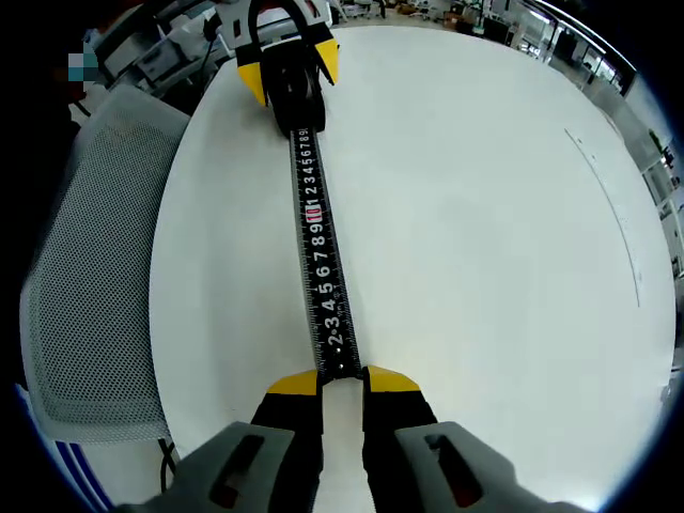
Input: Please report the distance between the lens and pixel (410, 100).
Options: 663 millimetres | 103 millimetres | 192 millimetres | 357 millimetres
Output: 192 millimetres
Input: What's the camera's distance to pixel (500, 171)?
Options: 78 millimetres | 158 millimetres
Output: 158 millimetres
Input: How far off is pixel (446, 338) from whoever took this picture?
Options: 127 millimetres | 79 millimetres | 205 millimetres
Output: 127 millimetres
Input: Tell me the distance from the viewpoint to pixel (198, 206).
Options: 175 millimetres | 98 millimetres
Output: 175 millimetres
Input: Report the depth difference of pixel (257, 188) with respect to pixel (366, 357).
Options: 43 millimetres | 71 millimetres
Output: 43 millimetres
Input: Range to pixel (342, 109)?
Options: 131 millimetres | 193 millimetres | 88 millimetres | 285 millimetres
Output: 193 millimetres
